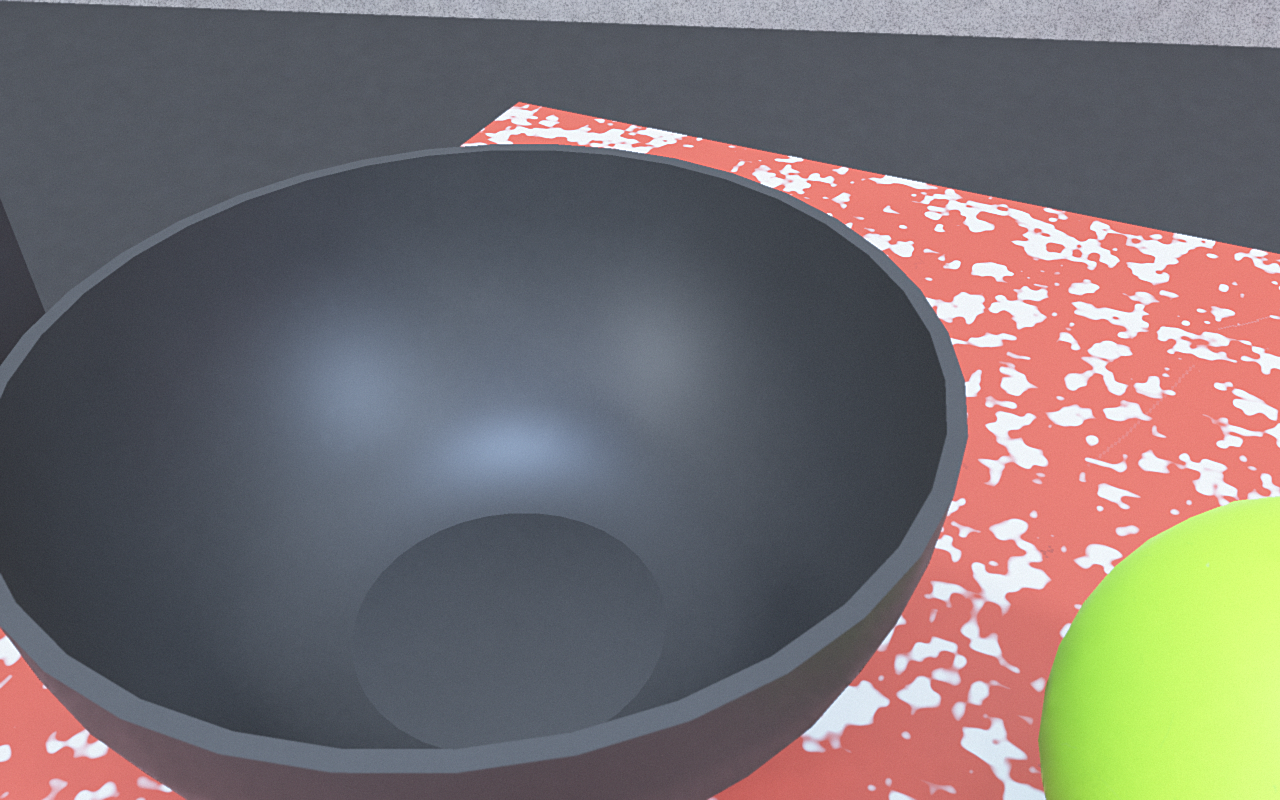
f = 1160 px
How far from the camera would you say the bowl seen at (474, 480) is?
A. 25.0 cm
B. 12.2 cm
A.
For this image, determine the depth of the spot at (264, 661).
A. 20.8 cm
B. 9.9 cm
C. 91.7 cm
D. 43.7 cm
A.
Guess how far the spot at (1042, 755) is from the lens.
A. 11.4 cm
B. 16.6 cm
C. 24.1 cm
B.
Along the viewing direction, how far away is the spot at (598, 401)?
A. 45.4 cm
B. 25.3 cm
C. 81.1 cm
B.
